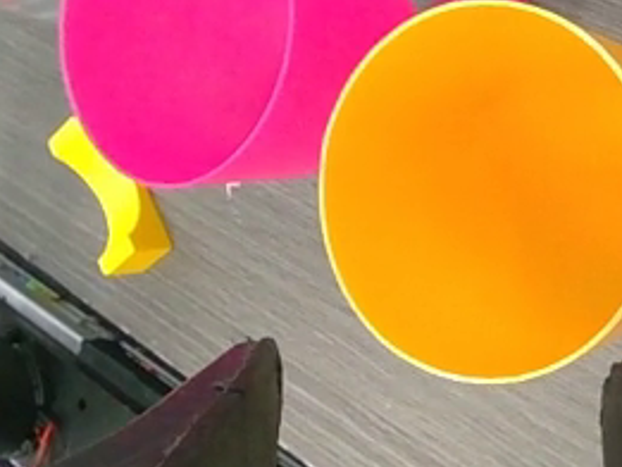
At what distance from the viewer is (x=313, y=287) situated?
0.46 meters

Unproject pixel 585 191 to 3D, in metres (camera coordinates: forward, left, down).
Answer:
(0.293, -0.080, -0.012)

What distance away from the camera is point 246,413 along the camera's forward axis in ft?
0.42

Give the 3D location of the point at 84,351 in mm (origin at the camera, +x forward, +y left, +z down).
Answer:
(548, 113, 61)

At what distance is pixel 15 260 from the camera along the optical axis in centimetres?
59.8

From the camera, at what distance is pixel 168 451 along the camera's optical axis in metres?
0.10

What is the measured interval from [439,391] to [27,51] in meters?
0.30

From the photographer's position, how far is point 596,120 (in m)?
0.28

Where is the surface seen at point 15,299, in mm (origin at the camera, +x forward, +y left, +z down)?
(577, 155, 35)

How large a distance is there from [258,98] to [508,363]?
0.14 metres

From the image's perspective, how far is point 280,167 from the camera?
0.28 meters

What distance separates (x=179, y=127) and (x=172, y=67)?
2.0cm

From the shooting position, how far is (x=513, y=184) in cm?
28.8

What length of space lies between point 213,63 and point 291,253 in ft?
0.51

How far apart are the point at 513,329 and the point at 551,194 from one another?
61mm

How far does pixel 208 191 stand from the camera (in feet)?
1.63

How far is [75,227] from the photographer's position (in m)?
0.56

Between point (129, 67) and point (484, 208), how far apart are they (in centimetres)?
11.0
